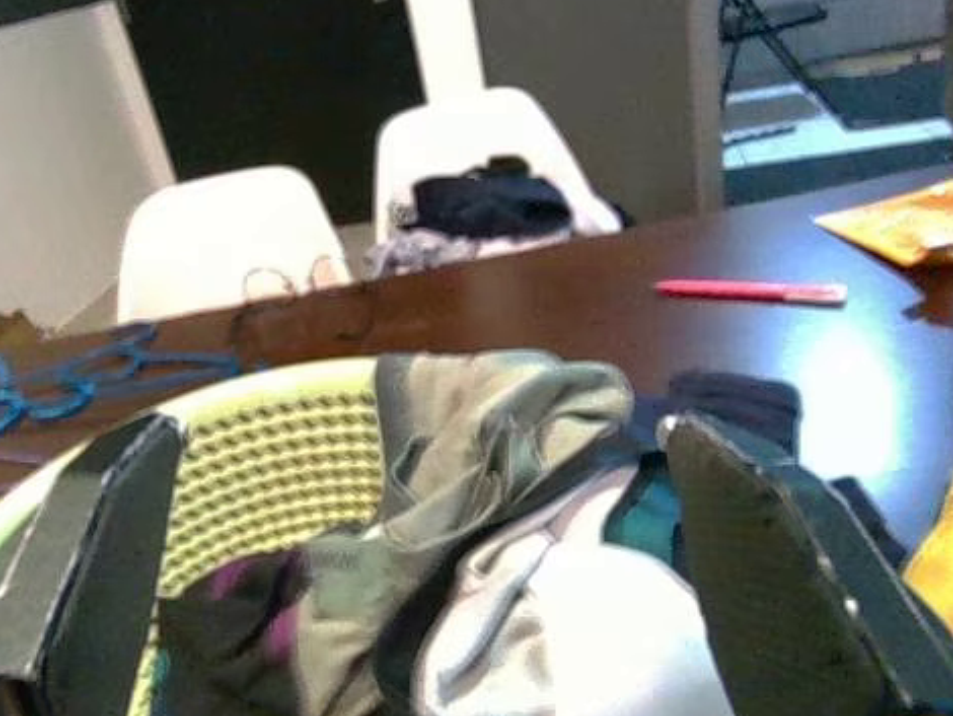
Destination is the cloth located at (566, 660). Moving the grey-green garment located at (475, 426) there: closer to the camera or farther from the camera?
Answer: closer
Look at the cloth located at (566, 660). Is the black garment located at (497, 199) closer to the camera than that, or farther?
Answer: farther
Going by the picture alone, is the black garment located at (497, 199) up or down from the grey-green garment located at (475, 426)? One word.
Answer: up
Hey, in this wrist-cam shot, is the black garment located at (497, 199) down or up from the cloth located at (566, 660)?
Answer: up
